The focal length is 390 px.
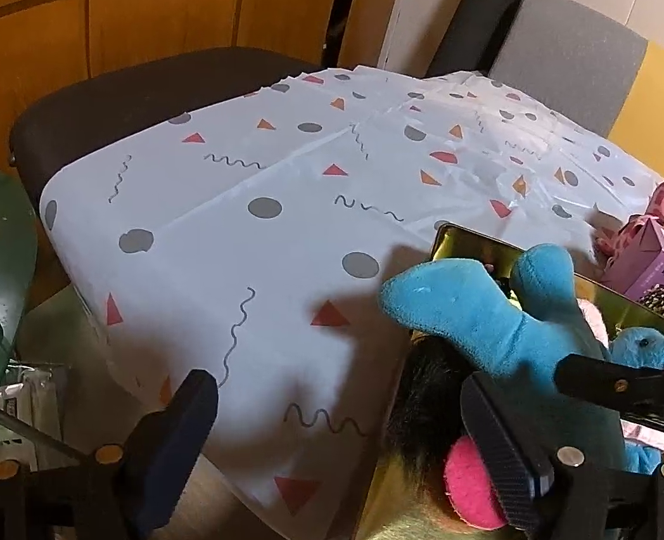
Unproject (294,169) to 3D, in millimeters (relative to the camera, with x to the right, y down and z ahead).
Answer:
(-41, -107, 408)

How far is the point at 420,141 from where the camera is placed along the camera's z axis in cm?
50.4

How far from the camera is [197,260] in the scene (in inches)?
11.50

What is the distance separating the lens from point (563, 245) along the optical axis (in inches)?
15.78

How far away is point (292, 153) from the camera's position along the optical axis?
43.2 cm

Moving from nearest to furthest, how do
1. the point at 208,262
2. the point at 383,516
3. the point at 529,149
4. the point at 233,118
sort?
the point at 383,516, the point at 208,262, the point at 233,118, the point at 529,149

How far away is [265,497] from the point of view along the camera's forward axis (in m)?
0.191

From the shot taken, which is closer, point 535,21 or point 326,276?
point 326,276

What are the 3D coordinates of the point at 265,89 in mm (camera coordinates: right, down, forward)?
(-105, -282, 559)

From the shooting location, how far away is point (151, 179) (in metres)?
0.354

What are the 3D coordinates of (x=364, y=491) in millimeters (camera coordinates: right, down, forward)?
(14, 100, 156)

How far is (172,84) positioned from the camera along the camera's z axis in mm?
533

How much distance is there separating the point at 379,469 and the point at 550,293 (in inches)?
6.23

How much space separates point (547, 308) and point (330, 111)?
1.386ft

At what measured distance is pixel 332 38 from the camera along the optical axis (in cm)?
111.4

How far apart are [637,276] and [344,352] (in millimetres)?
287

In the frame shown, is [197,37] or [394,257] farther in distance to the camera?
[197,37]

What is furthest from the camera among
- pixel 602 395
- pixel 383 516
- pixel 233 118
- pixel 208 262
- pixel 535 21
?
pixel 535 21

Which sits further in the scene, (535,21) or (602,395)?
(535,21)

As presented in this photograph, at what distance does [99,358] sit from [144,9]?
0.745 metres

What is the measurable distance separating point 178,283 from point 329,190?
7.35 inches

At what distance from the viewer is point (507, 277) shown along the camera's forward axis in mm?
291

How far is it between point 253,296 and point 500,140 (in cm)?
48.3
